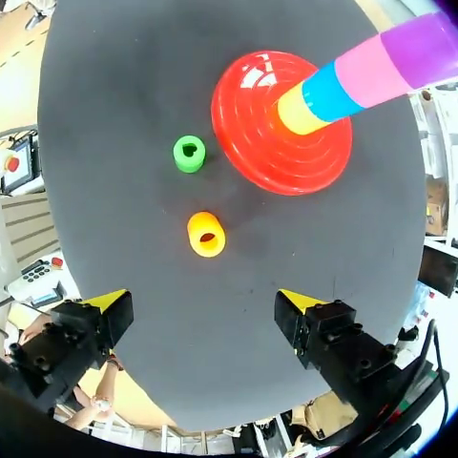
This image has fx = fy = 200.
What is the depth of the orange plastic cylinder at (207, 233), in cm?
14.9
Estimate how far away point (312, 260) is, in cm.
23.3
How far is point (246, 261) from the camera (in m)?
0.222
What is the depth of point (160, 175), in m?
0.194
